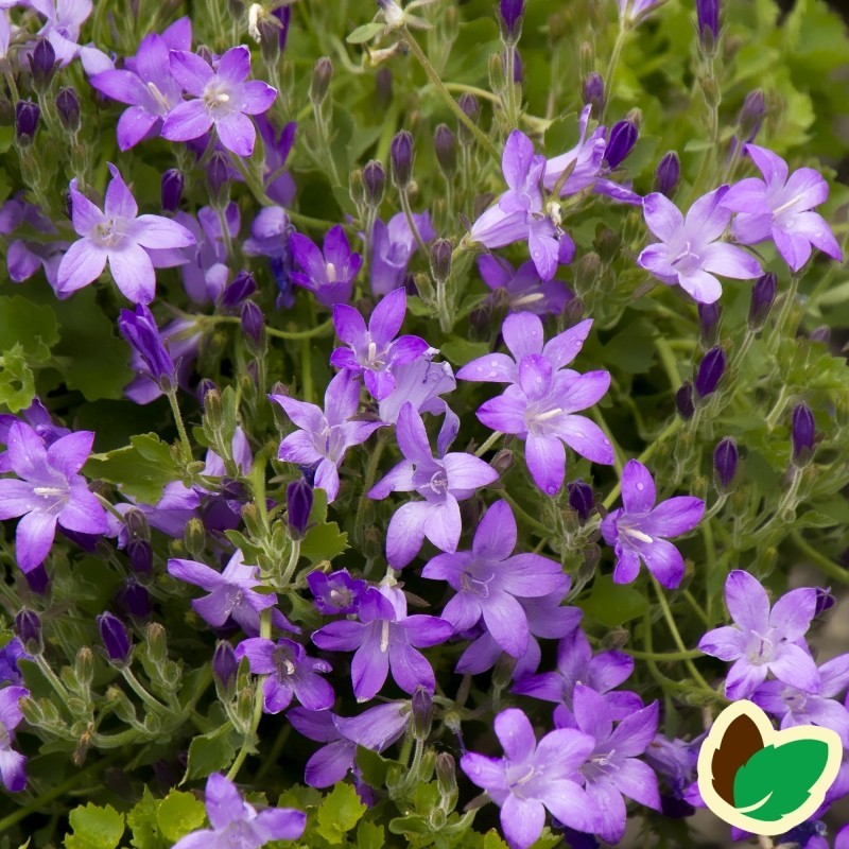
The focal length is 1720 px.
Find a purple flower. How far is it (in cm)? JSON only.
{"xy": [432, 487], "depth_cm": 36.9}
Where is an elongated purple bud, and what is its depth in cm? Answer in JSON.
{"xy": [802, 434], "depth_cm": 39.5}
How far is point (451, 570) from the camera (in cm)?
37.1
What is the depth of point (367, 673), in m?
0.368
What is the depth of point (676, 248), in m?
0.398
